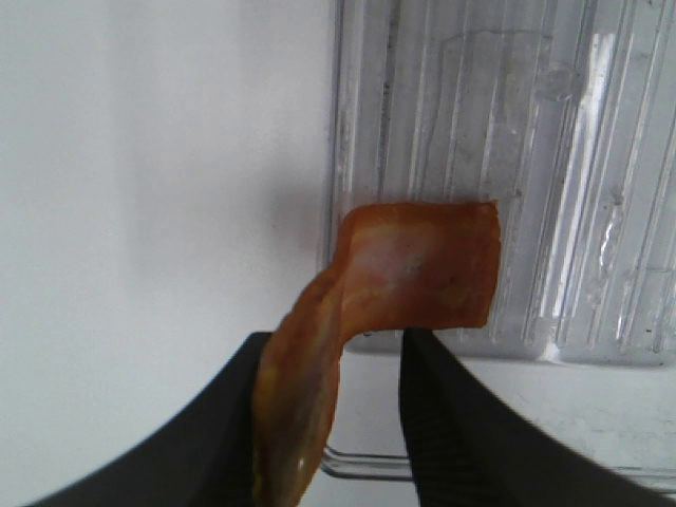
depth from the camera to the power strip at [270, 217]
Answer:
The camera can't see the power strip from here.
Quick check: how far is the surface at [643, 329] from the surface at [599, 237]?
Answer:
Estimated: 1.5 inches.
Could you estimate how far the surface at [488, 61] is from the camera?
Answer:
It's 6.0 inches away.
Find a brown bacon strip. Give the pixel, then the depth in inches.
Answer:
[423, 264], 6.5 inches
